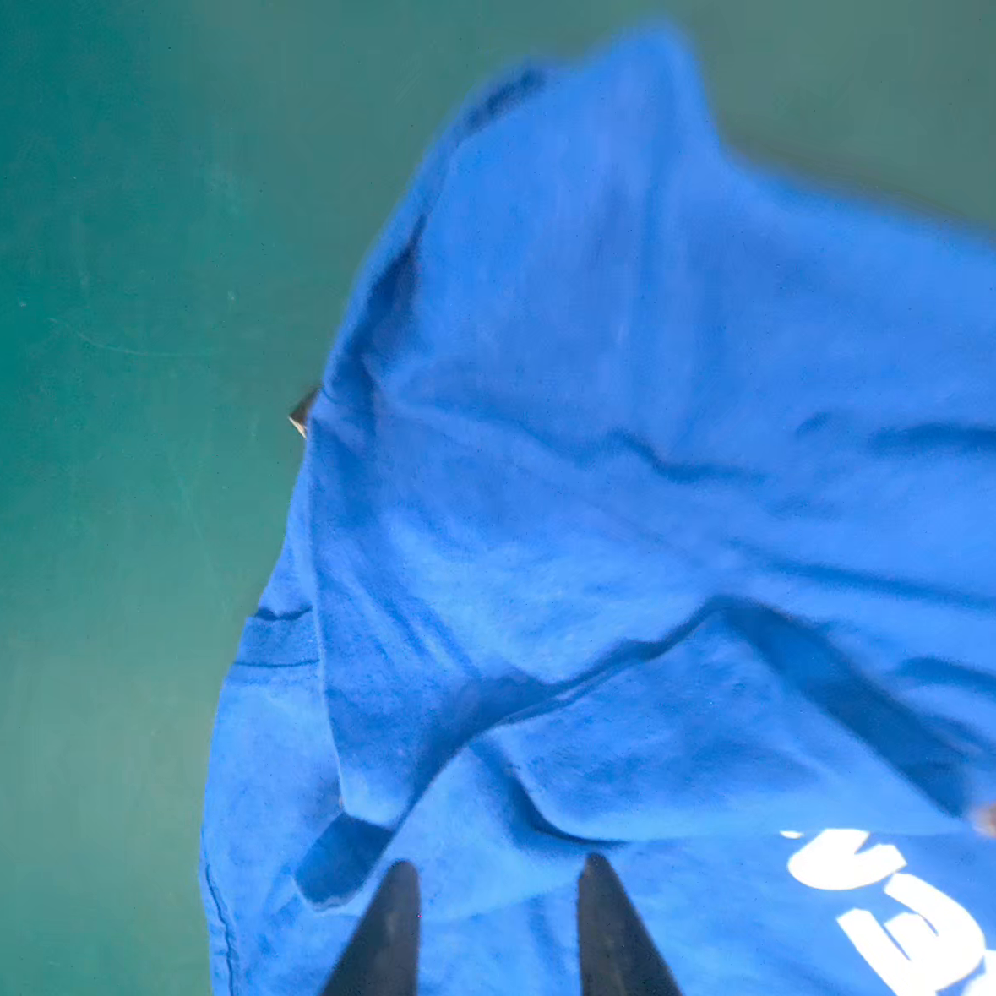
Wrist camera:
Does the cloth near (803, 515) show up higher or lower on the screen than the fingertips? Higher
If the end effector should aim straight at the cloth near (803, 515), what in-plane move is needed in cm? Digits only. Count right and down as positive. (8.6, -1.8)
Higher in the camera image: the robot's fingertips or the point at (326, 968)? The robot's fingertips
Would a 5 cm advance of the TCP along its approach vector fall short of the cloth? Yes
